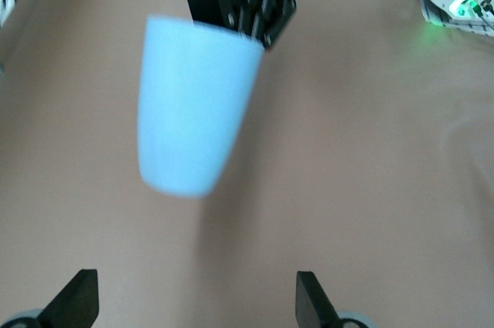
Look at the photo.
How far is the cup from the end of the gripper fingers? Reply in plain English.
From the fingertips, the distance to the cup comes to 99 millimeters.
